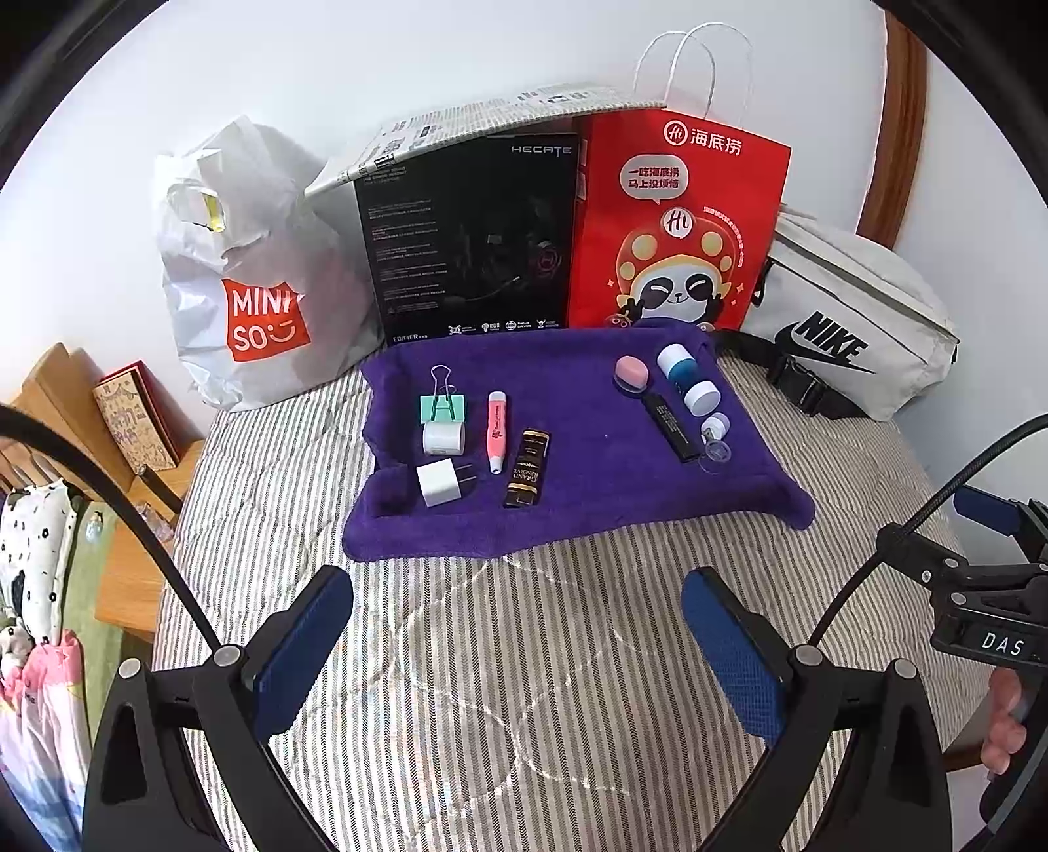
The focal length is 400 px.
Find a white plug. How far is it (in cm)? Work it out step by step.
Location: (441, 482)
Endpoints: (440, 460), (452, 500)
Apparent span = √((452 - 440)² + (500 - 460)²) = 42 px
Actual span ≈ 3.2 cm
Depth = focal length · actual span / apparent span = 400 · 3.2 / 42 = 30.5 cm
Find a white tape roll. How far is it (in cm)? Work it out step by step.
Location: (442, 438)
Endpoints: (422, 438), (465, 438)
Apparent span = 465 - 422 = 43 px
Actual span ≈ 3.5 cm
Depth = focal length · actual span / apparent span = 400 · 3.5 / 43 = 32.6 cm
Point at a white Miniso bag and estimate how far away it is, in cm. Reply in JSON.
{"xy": [249, 282], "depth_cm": 25.4}
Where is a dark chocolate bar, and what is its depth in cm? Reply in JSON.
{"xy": [528, 466], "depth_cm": 32.2}
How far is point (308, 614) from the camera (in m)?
0.082
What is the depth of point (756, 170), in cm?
28.3
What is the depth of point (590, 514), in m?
0.276
